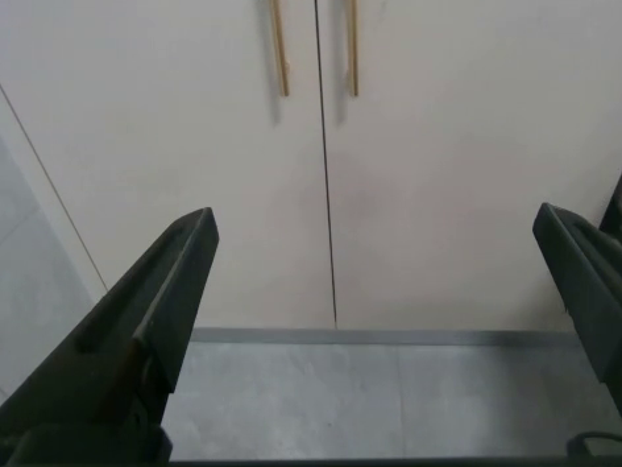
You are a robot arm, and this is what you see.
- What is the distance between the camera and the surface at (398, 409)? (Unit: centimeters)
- Roughly 77.5 cm.
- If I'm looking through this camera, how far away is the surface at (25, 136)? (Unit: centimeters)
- Roughly 60.7 cm.
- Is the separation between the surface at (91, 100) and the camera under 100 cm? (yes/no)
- Yes.
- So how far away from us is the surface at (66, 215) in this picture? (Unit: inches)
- Roughly 26.9 in.
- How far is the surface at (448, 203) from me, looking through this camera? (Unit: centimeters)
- Roughly 60.2 cm.
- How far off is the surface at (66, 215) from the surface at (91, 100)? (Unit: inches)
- Roughly 8.2 in.
